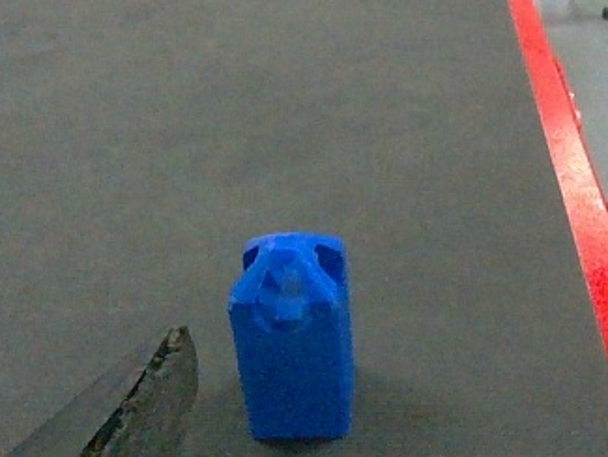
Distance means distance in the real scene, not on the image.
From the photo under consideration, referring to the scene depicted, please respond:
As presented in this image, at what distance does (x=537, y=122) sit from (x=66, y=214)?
1.223 feet

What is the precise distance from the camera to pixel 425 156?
57.7 centimetres

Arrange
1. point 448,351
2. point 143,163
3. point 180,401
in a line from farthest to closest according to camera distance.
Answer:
point 143,163
point 448,351
point 180,401

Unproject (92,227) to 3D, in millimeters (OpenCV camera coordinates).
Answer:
(-138, -2, 529)

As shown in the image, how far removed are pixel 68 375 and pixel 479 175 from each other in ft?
0.994

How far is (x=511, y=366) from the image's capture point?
381mm

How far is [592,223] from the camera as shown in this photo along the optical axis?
485mm

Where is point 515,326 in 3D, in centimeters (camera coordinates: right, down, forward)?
(11.5, 5.4, 40.4)

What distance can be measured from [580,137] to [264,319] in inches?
14.59

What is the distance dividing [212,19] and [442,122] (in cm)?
37.8

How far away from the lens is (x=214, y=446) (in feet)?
1.185

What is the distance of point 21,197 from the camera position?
1.871 feet

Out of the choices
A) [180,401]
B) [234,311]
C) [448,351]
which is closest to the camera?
[180,401]

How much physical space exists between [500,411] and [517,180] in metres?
0.222

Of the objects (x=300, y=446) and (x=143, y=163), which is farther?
(x=143, y=163)

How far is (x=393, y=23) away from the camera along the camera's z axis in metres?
0.849

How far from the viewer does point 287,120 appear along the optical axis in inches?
25.73

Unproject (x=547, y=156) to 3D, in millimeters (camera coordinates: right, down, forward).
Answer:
(188, -55, 561)

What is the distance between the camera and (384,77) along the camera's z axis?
0.720 metres

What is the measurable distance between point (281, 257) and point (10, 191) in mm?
327

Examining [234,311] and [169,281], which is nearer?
[234,311]

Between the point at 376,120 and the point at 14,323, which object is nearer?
the point at 14,323

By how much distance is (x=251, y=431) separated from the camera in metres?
0.359
